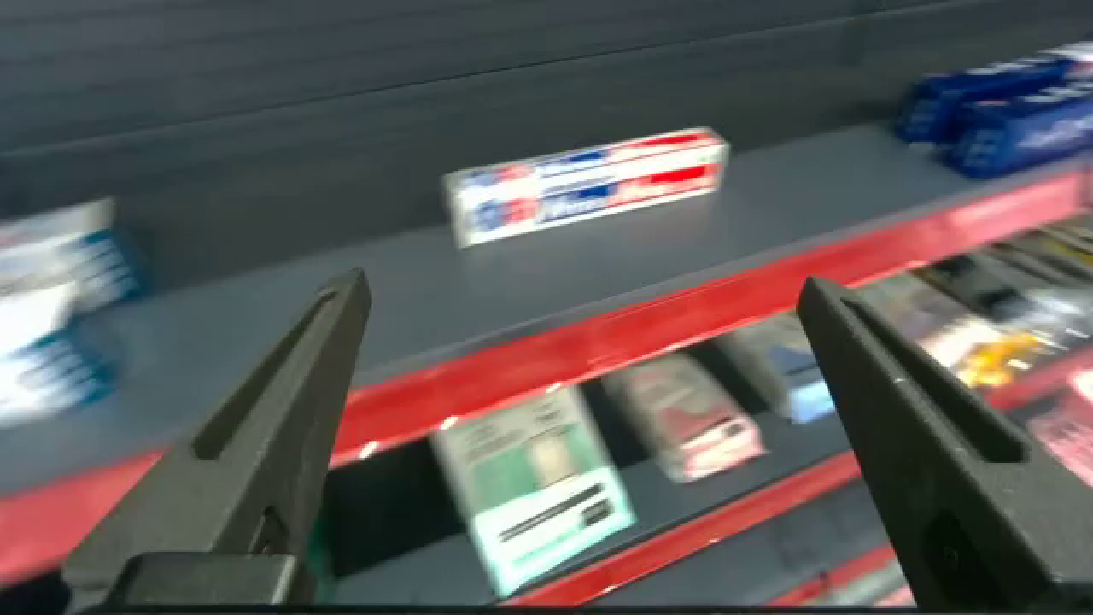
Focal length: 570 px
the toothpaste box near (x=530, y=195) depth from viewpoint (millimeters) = 395
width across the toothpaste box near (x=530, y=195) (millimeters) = 49
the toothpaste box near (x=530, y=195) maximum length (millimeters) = 204
